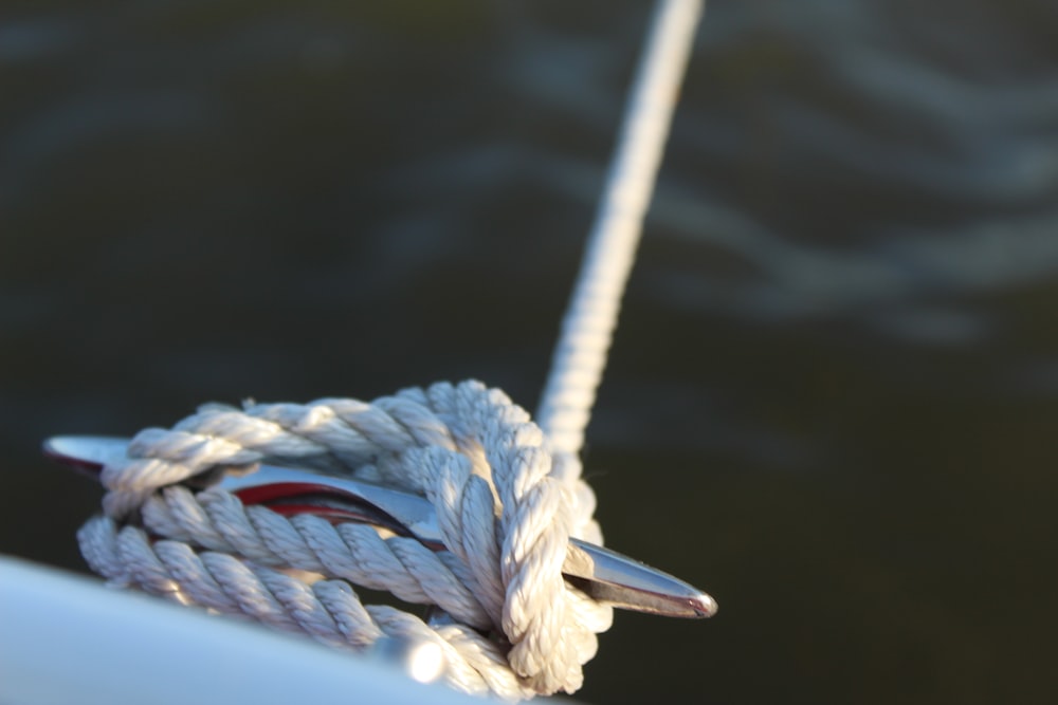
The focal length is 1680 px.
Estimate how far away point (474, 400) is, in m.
0.49
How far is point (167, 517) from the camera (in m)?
0.49
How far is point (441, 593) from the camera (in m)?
0.45
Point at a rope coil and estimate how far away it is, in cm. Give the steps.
Location: (324, 559)
Opposite edges: (104, 483), (612, 614)
Size in pixels = sqrt((612 - 104)^2 + (614 - 483)^2) = 525 px
Real size: about 14.5 cm
Depth = focal length * real size / size in pixels = 1680 * 14.5 / 525 = 46.4 cm
